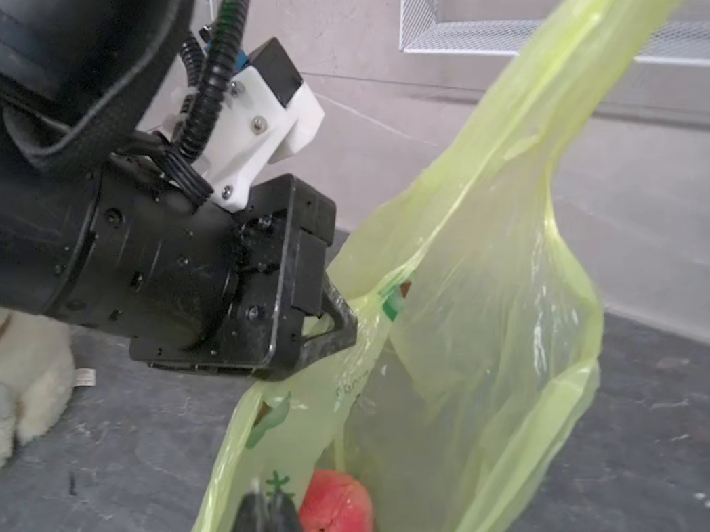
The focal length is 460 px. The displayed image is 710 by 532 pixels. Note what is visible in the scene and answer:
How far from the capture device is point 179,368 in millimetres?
169

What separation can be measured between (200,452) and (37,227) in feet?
1.24

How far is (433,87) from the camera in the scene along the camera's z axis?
2.075ft

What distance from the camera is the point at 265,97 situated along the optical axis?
0.20m

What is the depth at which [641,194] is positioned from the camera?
0.58 m

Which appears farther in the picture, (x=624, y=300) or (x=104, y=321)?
(x=624, y=300)

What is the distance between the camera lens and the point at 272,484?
215 millimetres

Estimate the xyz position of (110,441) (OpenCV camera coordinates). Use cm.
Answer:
(-25.0, 16.7, 42.9)

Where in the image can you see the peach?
[335,525]

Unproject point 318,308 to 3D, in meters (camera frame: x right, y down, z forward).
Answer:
(-0.015, 0.014, 0.167)

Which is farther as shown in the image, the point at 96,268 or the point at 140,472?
the point at 140,472

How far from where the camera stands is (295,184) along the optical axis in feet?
0.53

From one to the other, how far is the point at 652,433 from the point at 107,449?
0.53m

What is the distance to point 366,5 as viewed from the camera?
628 mm

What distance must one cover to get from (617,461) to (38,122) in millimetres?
517

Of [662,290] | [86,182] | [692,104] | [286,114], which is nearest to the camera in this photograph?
[86,182]

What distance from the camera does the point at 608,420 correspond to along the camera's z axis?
501 mm

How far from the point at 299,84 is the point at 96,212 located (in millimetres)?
125
